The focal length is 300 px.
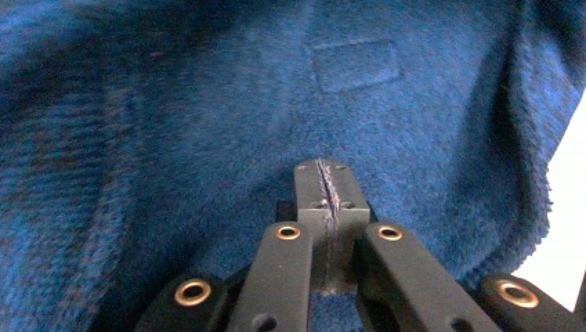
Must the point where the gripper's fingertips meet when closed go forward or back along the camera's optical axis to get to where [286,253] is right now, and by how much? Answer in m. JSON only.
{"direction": "back", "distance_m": 0.049}

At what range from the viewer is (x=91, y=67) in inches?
3.56

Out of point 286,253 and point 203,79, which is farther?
point 203,79

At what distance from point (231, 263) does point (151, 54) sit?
0.244 ft

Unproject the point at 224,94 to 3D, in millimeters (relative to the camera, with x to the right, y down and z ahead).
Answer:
(-27, -28, 118)

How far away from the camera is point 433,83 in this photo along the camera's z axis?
0.136 m

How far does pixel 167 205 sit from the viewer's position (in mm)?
99

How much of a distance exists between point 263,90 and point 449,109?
0.287 ft

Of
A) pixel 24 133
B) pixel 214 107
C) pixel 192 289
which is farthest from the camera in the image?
pixel 214 107

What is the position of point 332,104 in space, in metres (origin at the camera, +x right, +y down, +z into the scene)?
(0.016, -0.025, 0.119)

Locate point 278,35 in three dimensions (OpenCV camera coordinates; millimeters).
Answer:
(-5, -48, 110)

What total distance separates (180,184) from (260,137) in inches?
1.28

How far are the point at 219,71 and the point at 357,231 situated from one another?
8.3 cm

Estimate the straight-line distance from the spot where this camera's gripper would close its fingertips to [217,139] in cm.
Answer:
4.1

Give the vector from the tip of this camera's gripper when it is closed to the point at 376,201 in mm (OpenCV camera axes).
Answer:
(24, 7, 9)

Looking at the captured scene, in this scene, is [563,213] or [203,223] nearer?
[203,223]

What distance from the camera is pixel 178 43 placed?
0.328 ft

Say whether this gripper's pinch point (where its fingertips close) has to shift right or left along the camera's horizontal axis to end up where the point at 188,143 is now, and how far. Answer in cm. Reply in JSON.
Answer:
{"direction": "left", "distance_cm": 4.5}

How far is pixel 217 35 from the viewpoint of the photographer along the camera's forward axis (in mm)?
113

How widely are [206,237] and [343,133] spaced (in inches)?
2.53

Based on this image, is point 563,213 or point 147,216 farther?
point 563,213

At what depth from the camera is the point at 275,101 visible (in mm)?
113

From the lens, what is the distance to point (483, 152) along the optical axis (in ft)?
0.456

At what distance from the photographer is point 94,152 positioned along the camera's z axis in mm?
92

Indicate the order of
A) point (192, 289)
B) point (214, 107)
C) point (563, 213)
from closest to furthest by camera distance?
point (192, 289) < point (214, 107) < point (563, 213)

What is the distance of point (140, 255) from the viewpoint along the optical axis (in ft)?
0.313

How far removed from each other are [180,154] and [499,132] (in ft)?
0.464
